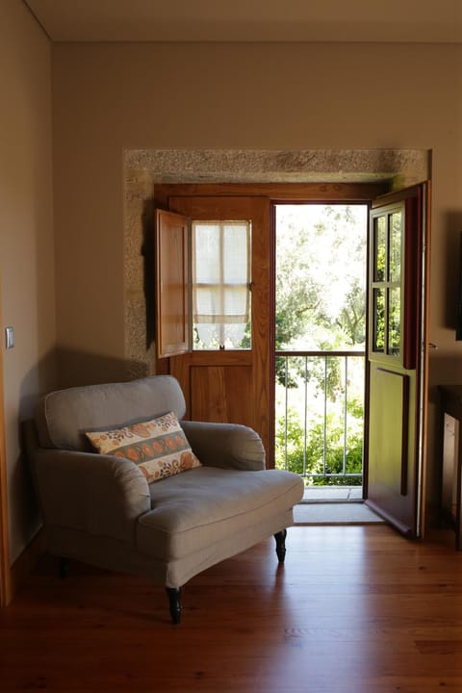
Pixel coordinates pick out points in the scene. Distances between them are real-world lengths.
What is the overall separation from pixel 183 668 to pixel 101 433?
1.16m

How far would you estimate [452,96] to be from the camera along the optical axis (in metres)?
3.97

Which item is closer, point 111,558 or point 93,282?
point 111,558

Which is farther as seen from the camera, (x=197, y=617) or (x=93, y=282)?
(x=93, y=282)

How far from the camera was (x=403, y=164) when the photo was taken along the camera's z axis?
3.99 meters

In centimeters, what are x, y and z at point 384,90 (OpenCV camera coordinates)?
(89, -148, 396)

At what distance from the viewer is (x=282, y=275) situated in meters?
5.87

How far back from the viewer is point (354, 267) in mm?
5855

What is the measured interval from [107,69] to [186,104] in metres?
0.49

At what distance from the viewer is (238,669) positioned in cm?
249

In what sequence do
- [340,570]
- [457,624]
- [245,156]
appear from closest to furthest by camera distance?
[457,624] → [340,570] → [245,156]

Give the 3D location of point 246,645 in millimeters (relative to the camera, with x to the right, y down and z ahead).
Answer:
(62, 1161, 2660)

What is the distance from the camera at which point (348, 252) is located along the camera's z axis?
5816 millimetres

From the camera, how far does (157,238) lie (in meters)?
3.90

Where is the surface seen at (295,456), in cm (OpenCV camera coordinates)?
(52, 89, 552)

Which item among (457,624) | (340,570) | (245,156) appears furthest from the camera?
(245,156)

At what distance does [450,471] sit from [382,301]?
108 cm

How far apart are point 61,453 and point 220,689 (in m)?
1.27

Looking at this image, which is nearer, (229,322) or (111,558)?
(111,558)

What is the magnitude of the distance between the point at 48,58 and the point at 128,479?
2.46m

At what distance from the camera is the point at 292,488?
133 inches

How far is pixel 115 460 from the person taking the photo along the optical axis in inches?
117

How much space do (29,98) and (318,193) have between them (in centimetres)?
185
